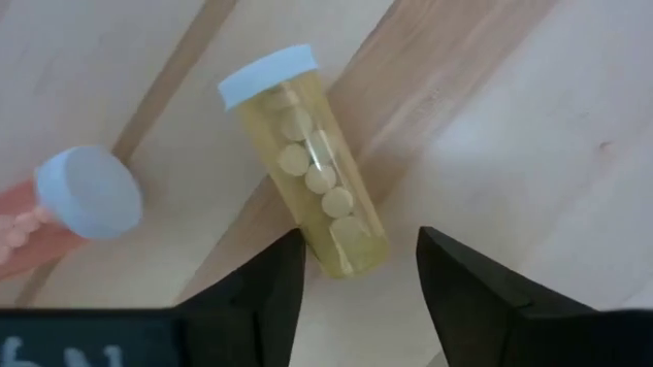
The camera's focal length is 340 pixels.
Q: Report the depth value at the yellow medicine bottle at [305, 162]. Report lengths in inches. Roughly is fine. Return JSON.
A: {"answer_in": 3}
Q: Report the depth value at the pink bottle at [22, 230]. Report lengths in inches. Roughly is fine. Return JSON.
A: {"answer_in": 4}
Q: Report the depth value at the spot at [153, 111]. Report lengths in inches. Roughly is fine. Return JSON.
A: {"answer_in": 4}
